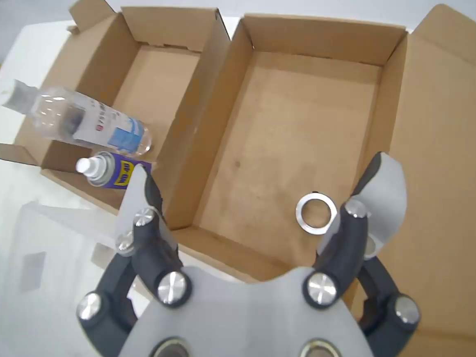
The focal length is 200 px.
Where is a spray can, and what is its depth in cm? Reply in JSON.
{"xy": [106, 169], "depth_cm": 22.3}
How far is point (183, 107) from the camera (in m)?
0.27
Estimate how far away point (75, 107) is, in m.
0.21
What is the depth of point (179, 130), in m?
0.27
